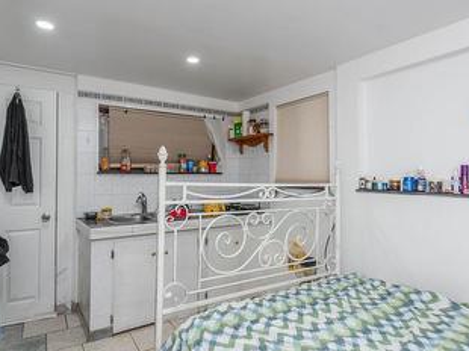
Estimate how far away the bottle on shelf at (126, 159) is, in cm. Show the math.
Edge pixels: (125, 148), (125, 172)
True size: about 24.8 cm
Size in pixels = 172 - 148 = 24 px
Focal length: about 310 px
Distance from the camera = focal length * true size / size in pixels = 310 * 24.8 / 24 = 320.3 cm
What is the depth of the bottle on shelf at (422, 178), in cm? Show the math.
Edge pixels: (421, 168), (422, 192)
True size: about 15.3 cm
Size in pixels = sqrt((422 - 421)^2 + (192 - 168)^2) = 24 px
Distance from the camera = focal length * true size / size in pixels = 310 * 15.3 / 24 = 197.6 cm
